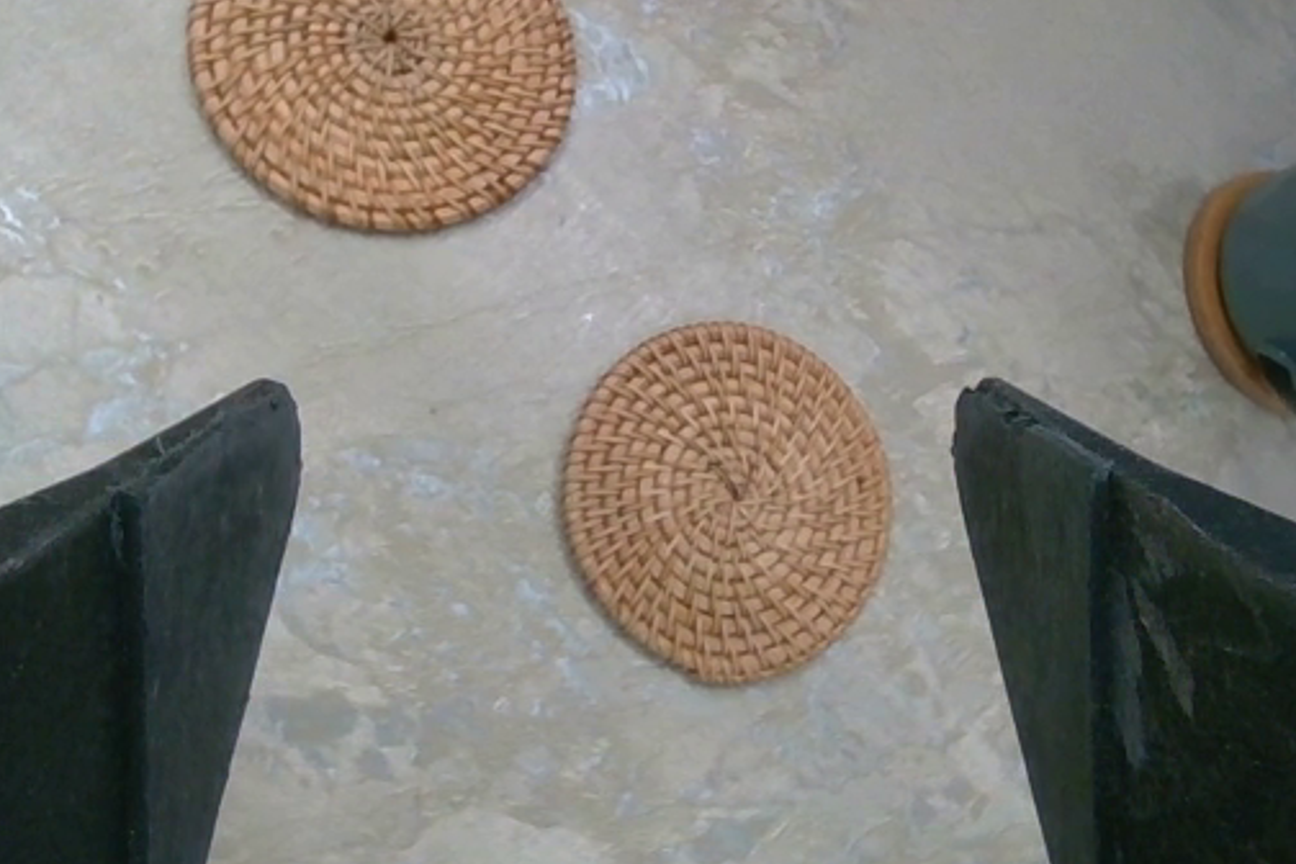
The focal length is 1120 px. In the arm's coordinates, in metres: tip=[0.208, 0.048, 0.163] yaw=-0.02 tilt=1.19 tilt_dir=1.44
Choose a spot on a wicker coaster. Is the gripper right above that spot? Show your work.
Wicker coaster: at (729, 497)
Spot straight below the gripper: (471, 500)
Gap right in the picture ≈ 0.072 m
Gap up in the picture ≈ 0.002 m
Picture right, in the arm's axes = (cos(yaw), sin(yaw)) = (cos(-0.02), sin(-0.02)) = (1.000, -0.020)
Picture up, in the arm's axes = (-sin(yaw), cos(yaw)) = (0.020, 1.000)
Move = gap right × picture right + gap up × picture up = 0.072 × (1.000, -0.020) + 0.002 × (0.020, 1.000) = (0.072, 0.001) m
Target = tip + move = (0.208, 0.048) + (0.072, 0.001) = (0.280, 0.049) m
Length of the move = √(0.072² + 0.001²) = 0.072 m
Lined up (within 0.02 m)? 0.072 ≥ 0.02, so no
